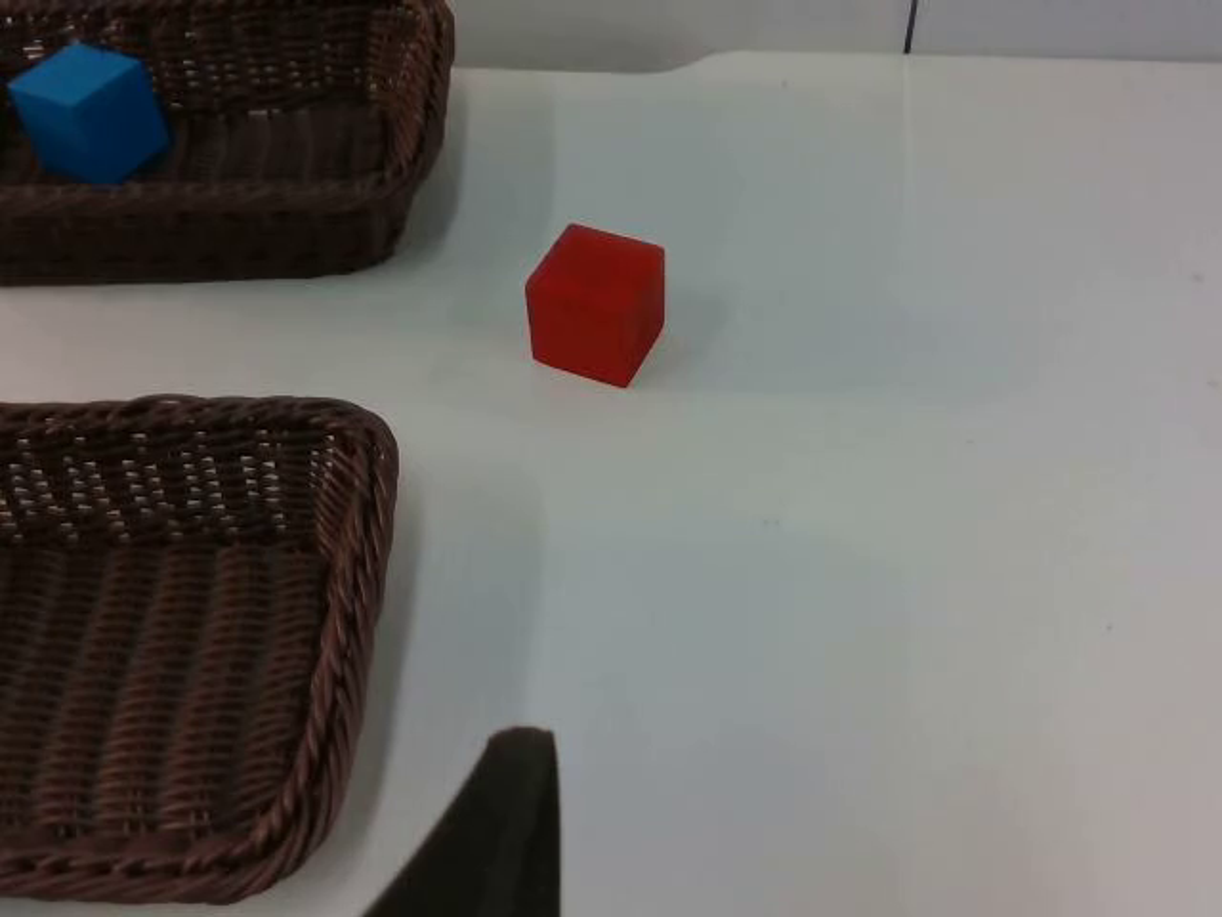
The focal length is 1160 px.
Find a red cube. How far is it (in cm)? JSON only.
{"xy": [594, 304], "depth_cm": 51.1}
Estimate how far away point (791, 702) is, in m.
0.431
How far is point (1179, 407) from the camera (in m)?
0.519
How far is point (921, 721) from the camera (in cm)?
42.4
